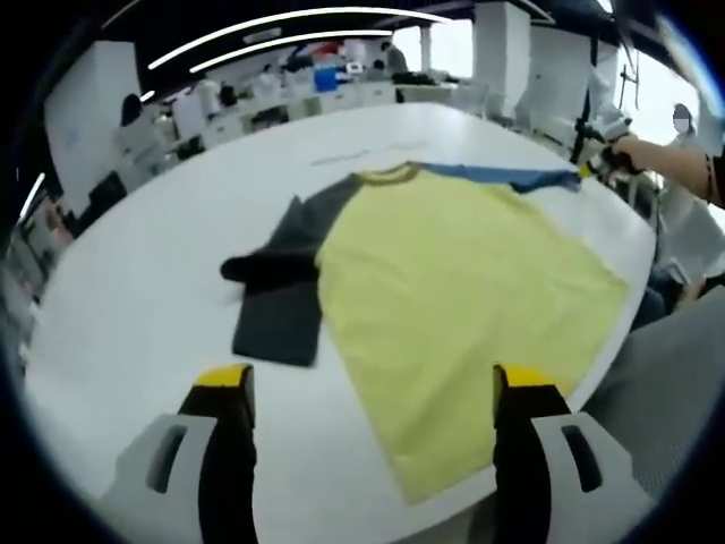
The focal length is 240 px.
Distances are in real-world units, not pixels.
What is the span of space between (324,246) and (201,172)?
62.3 centimetres

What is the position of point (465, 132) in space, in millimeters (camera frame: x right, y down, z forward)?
(292, -419, 626)

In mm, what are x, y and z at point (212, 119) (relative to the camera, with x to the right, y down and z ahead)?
(-1731, -1603, 1829)

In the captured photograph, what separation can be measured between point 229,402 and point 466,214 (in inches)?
12.98

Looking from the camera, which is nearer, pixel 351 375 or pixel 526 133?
pixel 351 375

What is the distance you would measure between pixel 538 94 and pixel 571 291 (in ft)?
14.392

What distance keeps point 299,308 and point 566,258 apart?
0.338 m

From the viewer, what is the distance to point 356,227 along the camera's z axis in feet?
0.989

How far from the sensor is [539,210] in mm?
322

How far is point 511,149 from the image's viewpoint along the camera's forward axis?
536mm

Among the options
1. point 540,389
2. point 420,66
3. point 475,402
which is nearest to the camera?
point 540,389

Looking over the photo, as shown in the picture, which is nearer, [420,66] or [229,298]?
[229,298]

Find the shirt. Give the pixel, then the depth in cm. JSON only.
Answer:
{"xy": [453, 295], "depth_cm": 22.4}

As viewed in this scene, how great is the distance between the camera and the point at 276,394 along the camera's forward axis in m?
0.166

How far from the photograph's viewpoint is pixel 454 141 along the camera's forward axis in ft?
1.818

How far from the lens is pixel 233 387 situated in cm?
7.8

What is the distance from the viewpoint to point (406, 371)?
0.177 meters

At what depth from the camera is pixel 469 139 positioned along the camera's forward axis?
0.565 m

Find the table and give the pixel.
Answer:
(136,295)
